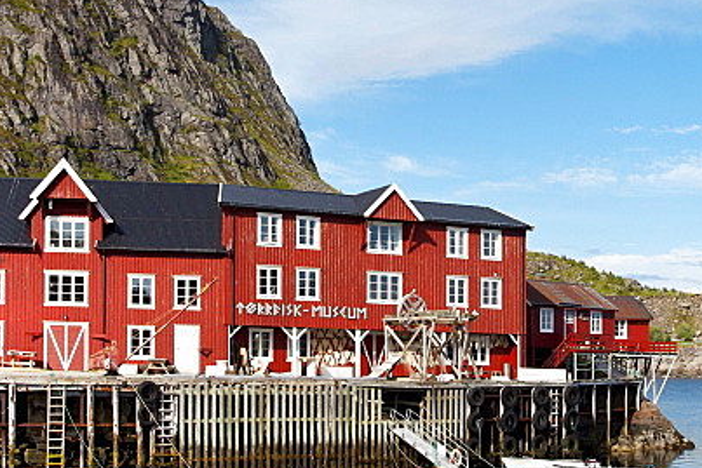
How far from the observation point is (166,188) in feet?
222

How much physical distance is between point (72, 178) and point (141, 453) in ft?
50.7

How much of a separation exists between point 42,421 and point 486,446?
76.9 feet

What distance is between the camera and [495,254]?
70220mm

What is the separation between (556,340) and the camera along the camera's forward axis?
252 ft

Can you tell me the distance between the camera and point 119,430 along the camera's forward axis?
56.0 meters

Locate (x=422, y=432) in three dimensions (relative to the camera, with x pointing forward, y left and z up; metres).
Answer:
(60.95, -3.75, -10.23)

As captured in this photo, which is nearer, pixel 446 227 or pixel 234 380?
pixel 234 380

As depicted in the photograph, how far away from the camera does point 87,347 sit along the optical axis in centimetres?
6221

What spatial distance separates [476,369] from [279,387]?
15388mm

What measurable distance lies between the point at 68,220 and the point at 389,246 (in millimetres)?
17346

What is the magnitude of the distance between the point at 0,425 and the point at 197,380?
8.74 m

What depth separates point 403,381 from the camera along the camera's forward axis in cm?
6034

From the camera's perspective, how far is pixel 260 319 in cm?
6449

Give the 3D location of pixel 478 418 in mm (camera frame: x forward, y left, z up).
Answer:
(64044, -6983, -10060)

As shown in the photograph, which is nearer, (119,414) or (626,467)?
(119,414)

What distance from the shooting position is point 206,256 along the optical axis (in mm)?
63928

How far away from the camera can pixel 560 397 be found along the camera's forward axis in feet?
227

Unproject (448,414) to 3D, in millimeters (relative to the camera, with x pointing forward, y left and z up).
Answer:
(62046, -5198, -9534)

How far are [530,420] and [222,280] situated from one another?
19152 millimetres
